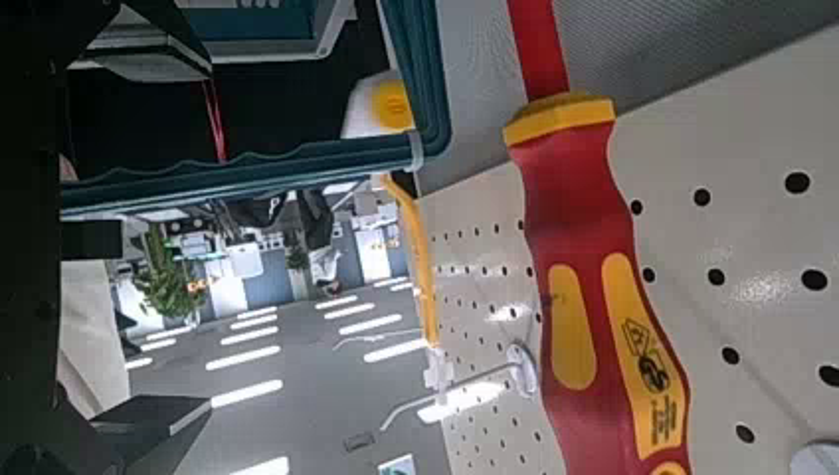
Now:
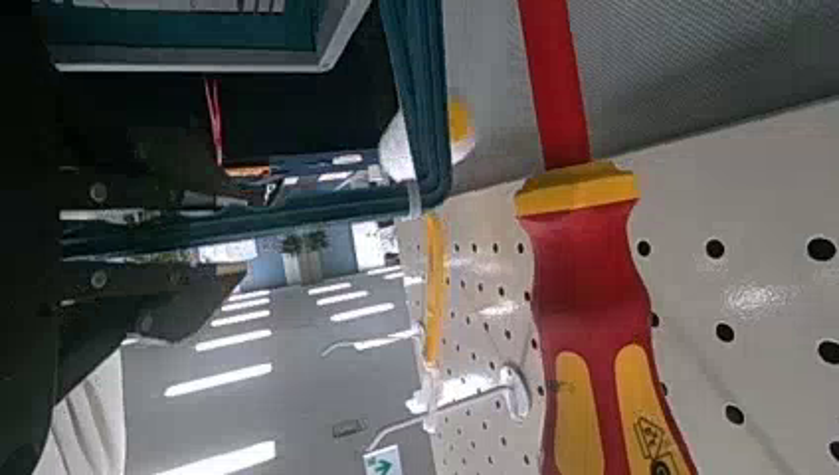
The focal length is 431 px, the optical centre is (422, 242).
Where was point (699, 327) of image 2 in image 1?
[692, 276]
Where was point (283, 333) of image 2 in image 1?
[292, 348]
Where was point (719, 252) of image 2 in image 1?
[705, 200]
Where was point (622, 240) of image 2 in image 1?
[602, 161]
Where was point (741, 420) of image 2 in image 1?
[736, 360]
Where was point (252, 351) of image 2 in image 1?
[261, 368]
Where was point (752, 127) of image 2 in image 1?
[727, 77]
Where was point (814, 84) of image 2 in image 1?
[783, 35]
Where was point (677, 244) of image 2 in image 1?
[667, 198]
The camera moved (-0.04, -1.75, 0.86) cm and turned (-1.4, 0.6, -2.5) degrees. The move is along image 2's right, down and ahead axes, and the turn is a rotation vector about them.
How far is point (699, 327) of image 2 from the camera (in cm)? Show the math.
Same point in image 1: (692, 276)
Lens distortion: small
Without the rotation = (692, 276) rotated by (1.4, -0.6, 2.5) degrees = (684, 277)
Parallax in y = 277 - 327 = -50 px
Pixels from centre = 277 - 242 = 35 px
Depth = (focal length * move down - pixels from centre * move ahead) / parallax = (431 * (-1.75) - 35 * 0.86) / (-50) = (-754.25 - 30.1) / (-50) = -784.35 / (-50) = 15.7 cm
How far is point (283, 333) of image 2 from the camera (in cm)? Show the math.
Same point in image 1: (292, 348)
Lens distortion: small
Without the rotation = (292, 348) rotated by (1.4, -0.6, 2.5) degrees = (284, 331)
Parallax in y = 331 - 333 = -2 px, too small to triangulate
Depth: about 431.2 cm
